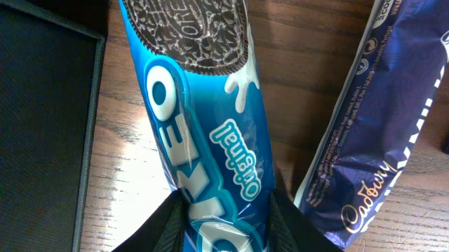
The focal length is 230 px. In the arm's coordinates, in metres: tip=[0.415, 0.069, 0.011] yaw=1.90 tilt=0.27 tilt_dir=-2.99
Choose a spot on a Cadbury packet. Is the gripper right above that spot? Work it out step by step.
Cadbury packet: at (382, 133)
Going straight down, the gripper lands at: (221, 208)
Offset right in the picture ≈ 0.064 m
Offset up in the picture ≈ 0.032 m
Picture right, in the arm's axes = (cos(yaw), sin(yaw)) = (cos(1.90), sin(1.90)) = (-0.323, 0.946)
Picture up, in the arm's axes = (-sin(yaw), cos(yaw)) = (-0.946, -0.323)
Move = offset right × picture right + offset up × picture up = 0.064 × (-0.323, 0.946) + 0.032 × (-0.946, -0.323) = (-0.051, 0.050) m
Target = tip + move = (0.415, 0.069) + (-0.051, 0.050) = (0.364, 0.119) m
Length of the move = √((-0.051)² + 0.050²) = 0.071 m
Lined up (within 0.02 m)? 0.071 ≥ 0.02, so no
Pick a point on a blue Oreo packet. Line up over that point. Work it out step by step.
Blue Oreo packet: at (203, 120)
Going straight down, the gripper lands at: (221, 208)
Offset right in the picture ≈ -0.007 m
Offset up in the picture ≈ 0.039 m
Picture right, in the arm's axes = (cos(yaw), sin(yaw)) = (cos(1.90), sin(1.90)) = (-0.323, 0.946)
Picture up, in the arm's axes = (-sin(yaw), cos(yaw)) = (-0.946, -0.323)
Move = offset right × picture right + offset up × picture up = -0.007 × (-0.323, 0.946) + 0.039 × (-0.946, -0.323) = (-0.035, -0.019) m
Target = tip + move = (0.415, 0.069) + (-0.035, -0.019) = (0.380, 0.050) m
Length of the move = √((-0.035)² + (-0.019)²) = 0.040 m
Lined up before the move (within 0.02 m)? 0.040 ≥ 0.02, so no
